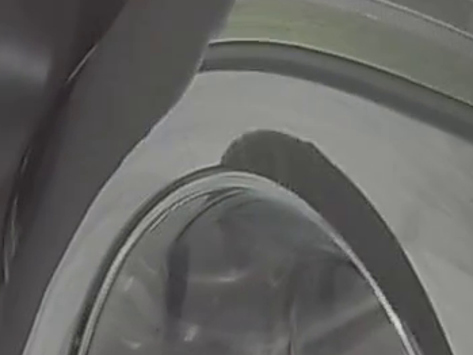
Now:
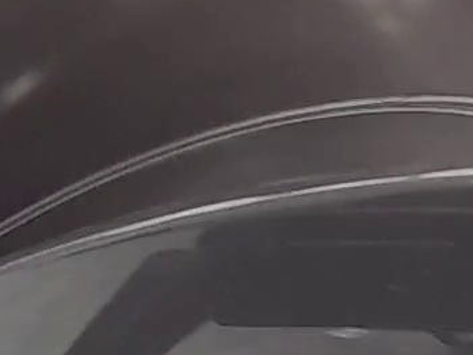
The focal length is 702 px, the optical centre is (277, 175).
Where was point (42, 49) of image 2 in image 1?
out of view
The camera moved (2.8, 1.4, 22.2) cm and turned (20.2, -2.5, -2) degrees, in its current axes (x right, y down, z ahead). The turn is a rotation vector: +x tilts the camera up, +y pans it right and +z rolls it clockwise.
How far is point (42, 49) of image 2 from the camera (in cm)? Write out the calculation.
Same point in image 1: out of view, so can't triangulate
Estimated depth ≈ 14.2 cm
